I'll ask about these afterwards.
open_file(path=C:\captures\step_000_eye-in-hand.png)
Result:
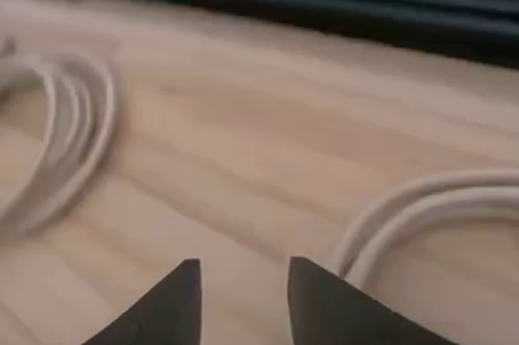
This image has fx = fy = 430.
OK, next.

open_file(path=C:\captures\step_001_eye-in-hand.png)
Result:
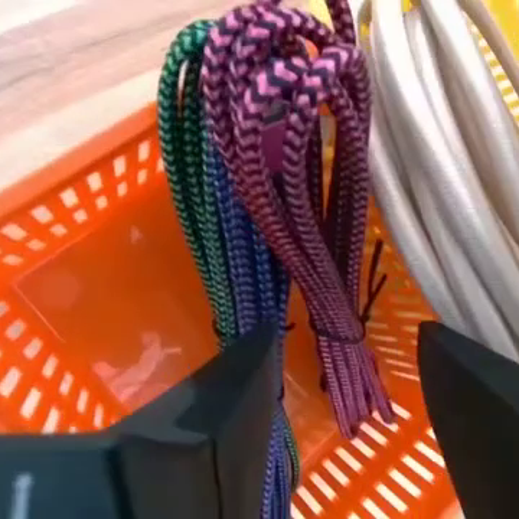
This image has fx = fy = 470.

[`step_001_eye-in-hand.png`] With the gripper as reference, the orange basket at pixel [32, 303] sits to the left.
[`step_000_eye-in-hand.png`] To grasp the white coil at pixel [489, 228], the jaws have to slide right.
